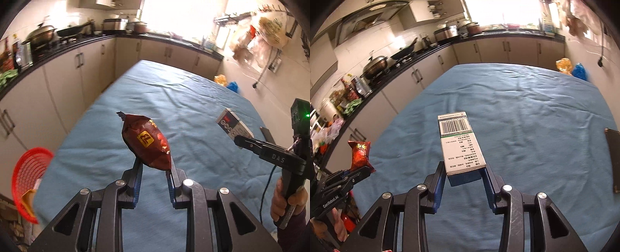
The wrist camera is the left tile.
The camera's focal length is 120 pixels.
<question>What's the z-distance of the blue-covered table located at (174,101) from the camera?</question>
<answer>about 33.8 centimetres</answer>
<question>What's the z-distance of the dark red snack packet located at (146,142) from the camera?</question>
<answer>about 10.0 centimetres</answer>
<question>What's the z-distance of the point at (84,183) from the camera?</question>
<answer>about 14.5 centimetres</answer>
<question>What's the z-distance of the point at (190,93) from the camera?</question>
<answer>about 39.4 centimetres</answer>
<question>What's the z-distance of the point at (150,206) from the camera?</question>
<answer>about 14.6 centimetres</answer>
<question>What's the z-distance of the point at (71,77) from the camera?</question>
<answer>about 74.8 centimetres</answer>
